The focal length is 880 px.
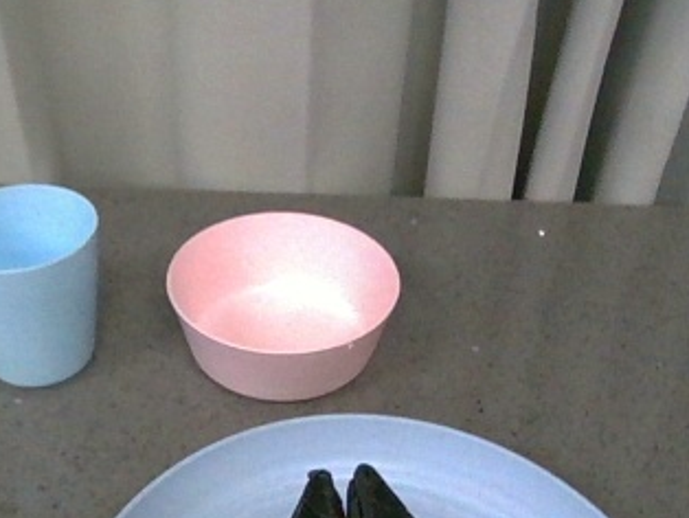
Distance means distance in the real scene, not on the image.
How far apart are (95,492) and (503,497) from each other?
7.04 inches

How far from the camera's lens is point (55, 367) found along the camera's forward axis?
1.409 ft

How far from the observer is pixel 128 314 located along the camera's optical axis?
1.615ft

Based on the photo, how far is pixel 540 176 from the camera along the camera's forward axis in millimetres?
617

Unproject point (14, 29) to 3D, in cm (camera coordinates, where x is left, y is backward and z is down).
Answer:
(20.8, -53.9, -14.4)

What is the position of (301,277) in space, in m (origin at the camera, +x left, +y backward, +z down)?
(0.025, -0.505, 0.011)

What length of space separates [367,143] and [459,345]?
182mm

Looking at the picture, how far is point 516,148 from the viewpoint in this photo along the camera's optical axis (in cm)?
59.7

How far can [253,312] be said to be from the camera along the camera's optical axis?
19.39 inches

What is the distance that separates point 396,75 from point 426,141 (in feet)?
0.188

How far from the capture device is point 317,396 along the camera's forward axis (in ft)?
1.432

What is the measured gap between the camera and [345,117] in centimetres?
58.8

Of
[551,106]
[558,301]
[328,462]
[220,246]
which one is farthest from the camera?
[551,106]

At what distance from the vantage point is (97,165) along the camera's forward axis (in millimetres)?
627

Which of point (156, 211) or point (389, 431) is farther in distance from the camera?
point (156, 211)

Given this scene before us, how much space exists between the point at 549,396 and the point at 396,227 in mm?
178

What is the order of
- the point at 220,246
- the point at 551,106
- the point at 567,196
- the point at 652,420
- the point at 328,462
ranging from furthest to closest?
the point at 567,196 → the point at 551,106 → the point at 220,246 → the point at 652,420 → the point at 328,462

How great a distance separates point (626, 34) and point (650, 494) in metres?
0.299

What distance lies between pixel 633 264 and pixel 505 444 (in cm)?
19.9

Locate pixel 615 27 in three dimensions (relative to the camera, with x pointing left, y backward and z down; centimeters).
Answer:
(-16.3, -54.9, -14.0)

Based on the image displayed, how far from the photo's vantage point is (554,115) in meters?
0.588

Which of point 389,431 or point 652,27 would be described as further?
point 652,27
